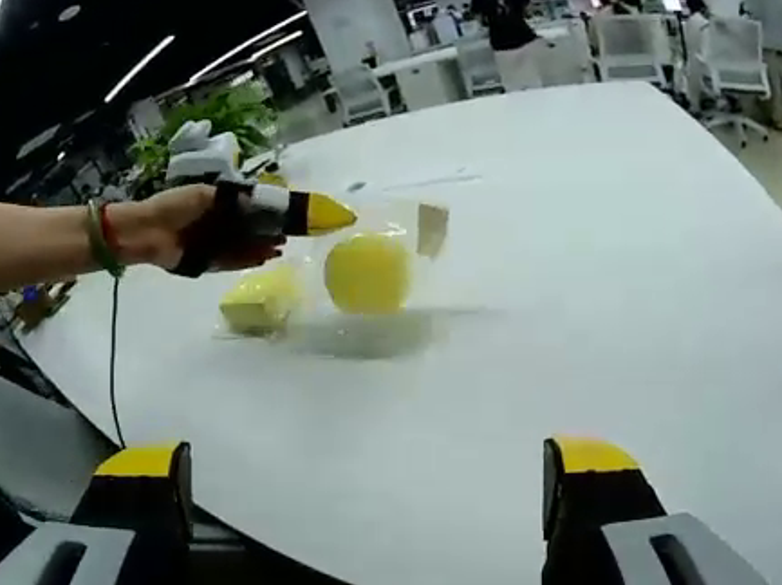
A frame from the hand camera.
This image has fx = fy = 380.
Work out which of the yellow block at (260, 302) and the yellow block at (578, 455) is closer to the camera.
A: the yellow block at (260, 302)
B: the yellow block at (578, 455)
B
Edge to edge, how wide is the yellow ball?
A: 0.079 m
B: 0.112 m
A
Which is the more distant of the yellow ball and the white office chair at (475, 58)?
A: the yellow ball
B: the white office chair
B
